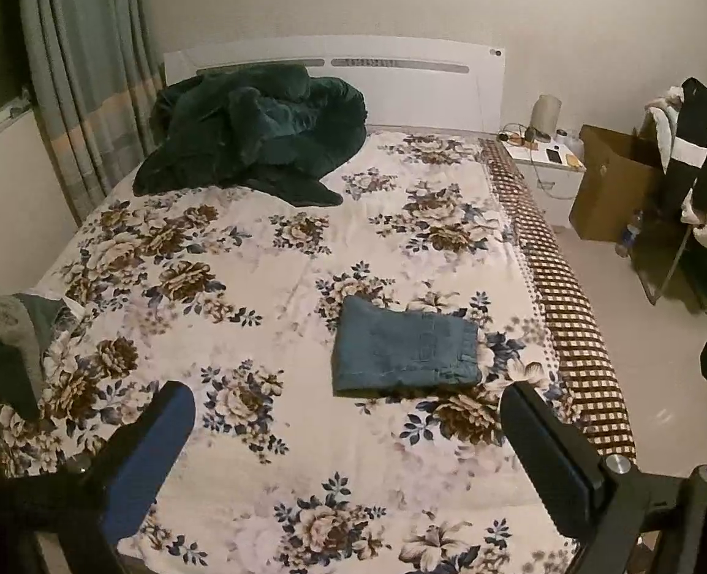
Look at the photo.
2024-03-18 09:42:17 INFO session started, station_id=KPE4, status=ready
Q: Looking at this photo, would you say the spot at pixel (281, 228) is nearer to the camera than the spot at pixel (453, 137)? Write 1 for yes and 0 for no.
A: 1
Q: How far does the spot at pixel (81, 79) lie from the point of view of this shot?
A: 1234 millimeters
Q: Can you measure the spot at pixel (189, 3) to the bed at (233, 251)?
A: 1640 millimeters
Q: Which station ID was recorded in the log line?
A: KPE4
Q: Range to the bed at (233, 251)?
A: 1049 millimeters
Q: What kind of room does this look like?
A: It looks like a bedroom, with a bed taking up most of the view.
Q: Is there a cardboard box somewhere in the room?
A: Yes, on the right side.
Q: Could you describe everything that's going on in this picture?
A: Two dark gripper arms reach in from the bottom corners over a bed with a cream floral cover, where a folded blue denim item lies. A dark green bundle of fabric is heaped near the white headboard, and more fabric sits at the left edge. A curtain hangs on the left, while a white nightstand, a cardboard box and a plastic bottle are on the right.
